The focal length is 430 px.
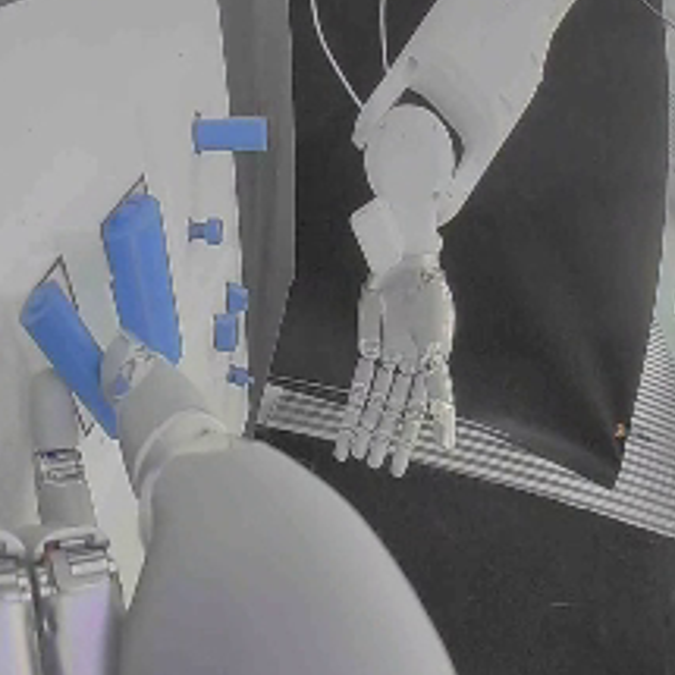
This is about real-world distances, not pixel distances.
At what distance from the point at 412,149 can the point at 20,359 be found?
329mm

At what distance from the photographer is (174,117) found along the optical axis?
23.4 cm

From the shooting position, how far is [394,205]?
37.9cm

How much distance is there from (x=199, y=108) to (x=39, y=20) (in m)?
0.16

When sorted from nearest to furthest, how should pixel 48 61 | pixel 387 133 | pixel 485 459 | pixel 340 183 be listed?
pixel 48 61 → pixel 387 133 → pixel 340 183 → pixel 485 459

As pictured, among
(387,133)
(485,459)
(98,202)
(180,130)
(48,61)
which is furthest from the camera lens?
(485,459)

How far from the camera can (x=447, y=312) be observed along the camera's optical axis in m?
0.38

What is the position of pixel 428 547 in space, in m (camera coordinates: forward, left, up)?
(0.962, -0.232, -0.373)

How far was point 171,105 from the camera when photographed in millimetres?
229

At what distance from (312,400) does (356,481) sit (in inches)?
8.27

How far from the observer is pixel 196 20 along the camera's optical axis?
26.5cm

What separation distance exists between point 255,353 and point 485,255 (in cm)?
63.7

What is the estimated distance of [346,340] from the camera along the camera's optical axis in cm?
107.7

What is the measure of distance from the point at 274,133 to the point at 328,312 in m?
0.50

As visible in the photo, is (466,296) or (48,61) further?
(466,296)

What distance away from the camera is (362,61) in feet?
2.55

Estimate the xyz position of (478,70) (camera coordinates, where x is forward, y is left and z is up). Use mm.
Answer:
(364, -134, 186)

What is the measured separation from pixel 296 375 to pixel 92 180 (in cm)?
99.7

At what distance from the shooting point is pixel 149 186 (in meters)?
0.20

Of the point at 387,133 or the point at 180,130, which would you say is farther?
the point at 387,133

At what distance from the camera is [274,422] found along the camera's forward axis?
1093mm

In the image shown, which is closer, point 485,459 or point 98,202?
point 98,202

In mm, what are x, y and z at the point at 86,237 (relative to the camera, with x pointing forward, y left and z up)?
(152, 97, 38)
